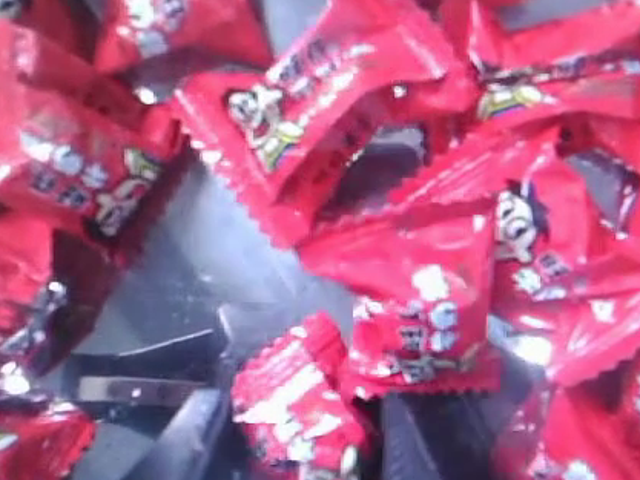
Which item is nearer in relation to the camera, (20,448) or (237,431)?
(237,431)

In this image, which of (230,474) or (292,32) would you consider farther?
(292,32)

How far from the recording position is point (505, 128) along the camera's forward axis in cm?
11.7

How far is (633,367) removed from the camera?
4.68 inches

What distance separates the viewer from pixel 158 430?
0.448 feet

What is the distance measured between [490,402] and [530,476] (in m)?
0.017

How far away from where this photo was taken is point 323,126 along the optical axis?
0.374ft

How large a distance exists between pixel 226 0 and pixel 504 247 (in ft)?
0.189

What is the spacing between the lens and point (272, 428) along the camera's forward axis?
104mm

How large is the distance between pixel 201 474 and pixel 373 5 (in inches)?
2.70

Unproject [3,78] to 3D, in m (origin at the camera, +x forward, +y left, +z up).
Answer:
(0.111, 0.046, 0.023)

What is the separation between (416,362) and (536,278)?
0.080 feet

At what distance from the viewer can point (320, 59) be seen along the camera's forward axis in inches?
4.48

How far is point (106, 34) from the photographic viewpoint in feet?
0.393

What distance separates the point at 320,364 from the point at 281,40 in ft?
0.184

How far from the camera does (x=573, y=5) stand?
0.405 feet

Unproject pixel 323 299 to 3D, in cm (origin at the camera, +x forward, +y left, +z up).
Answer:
(13.4, -0.1, -1.1)

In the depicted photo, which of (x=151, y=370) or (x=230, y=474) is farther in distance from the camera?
(x=151, y=370)

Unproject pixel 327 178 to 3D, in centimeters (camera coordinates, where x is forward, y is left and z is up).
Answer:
(12.1, -0.1, 1.0)

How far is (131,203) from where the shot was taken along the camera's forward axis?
0.122 m

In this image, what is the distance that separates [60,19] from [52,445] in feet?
0.237
